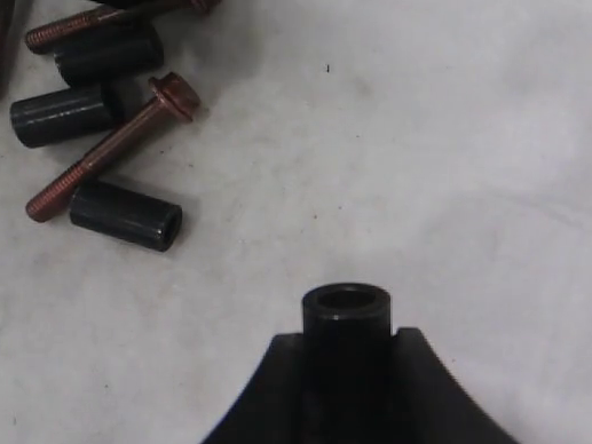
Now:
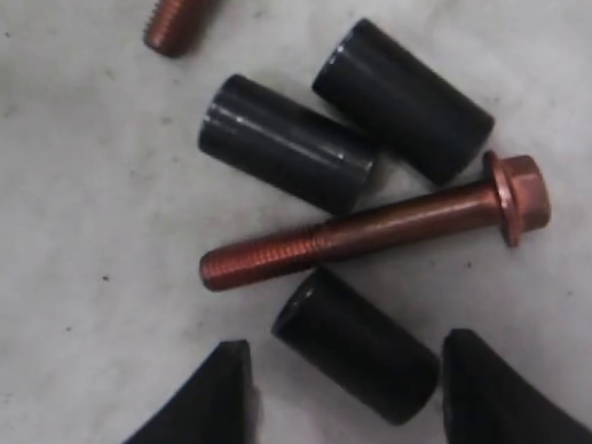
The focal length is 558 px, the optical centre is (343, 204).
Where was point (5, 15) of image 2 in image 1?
out of view
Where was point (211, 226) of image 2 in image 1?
[35, 192]
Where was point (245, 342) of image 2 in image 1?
on the gripper
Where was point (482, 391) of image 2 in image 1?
on the gripper
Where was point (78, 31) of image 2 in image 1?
out of view
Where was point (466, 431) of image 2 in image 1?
on the gripper
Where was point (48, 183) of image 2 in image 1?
out of view
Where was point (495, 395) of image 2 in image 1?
on the gripper
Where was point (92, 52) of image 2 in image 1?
out of view
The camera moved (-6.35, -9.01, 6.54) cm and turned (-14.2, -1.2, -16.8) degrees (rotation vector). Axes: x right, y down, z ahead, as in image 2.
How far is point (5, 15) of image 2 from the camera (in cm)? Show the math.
Match in image 1: out of view, so can't triangulate
Depth ≈ 12.7 cm
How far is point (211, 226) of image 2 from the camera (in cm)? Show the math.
Match in image 1: (35, 192)
Lens distortion: small
Corrected for the turn = (35, 192) rotated by (14.2, 1.2, 16.8) degrees = (71, -40)
Shift in y = -40 - 226 = -266 px
Pixels from centre = -40 - 204 = -244 px
Depth = (focal length × move down - pixels from centre × move ahead) / shift = (558 × (-9.01) - (-244) × 6.54) / (-266) = (-5027.58 - (-1595.76)) / (-266) = -3431.82 / (-266) = 12.9 cm
